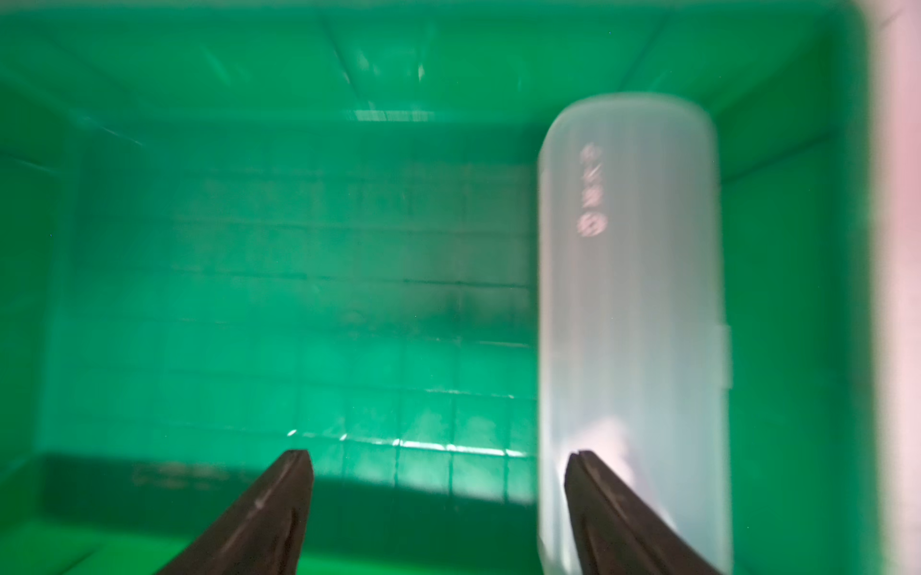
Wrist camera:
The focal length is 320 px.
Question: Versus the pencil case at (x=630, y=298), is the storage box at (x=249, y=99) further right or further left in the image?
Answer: left

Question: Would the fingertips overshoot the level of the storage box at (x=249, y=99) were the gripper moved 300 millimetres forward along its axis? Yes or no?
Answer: yes

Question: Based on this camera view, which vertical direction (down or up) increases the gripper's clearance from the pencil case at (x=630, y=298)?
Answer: down

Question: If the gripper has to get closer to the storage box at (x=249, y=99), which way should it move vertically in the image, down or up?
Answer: up

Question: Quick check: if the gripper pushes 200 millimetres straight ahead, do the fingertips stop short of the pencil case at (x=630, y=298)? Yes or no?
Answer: no

